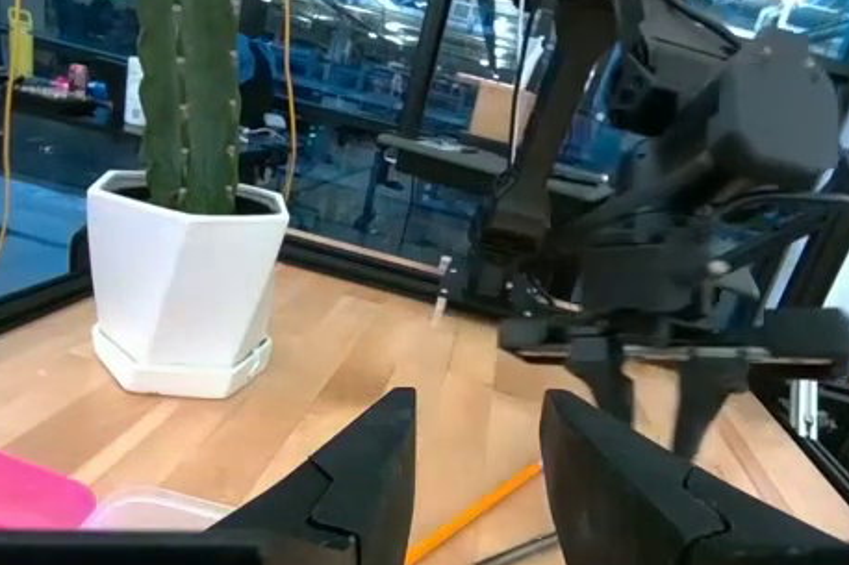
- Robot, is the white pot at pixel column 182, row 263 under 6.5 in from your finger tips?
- no
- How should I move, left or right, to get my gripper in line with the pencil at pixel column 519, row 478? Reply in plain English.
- Relative to the gripper, the pencil at pixel column 519, row 478 is on the right.
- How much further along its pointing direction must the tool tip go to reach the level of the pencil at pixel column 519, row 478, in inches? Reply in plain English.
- Ignoring sideways offset, the pencil at pixel column 519, row 478 is ahead of the fingertips along the tool axis by 10.7 in.
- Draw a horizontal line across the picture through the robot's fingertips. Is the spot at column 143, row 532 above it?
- No.
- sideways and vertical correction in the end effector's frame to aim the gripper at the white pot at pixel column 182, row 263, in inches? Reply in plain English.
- The in-plane displacement from the gripper axis to the white pot at pixel column 182, row 263 amounts to 6.7 in left and 1.8 in down.
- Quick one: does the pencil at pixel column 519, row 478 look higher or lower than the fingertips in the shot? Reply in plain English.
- In the shot, the pencil at pixel column 519, row 478 appears lower than the fingertips.
